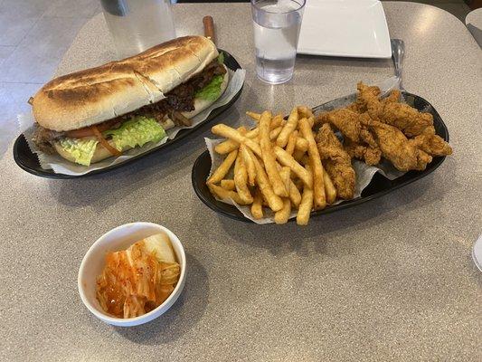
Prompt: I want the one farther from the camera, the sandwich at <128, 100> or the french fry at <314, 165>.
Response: sandwich

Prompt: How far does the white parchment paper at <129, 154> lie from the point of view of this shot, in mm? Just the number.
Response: 658

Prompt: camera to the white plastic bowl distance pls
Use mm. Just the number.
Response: 528

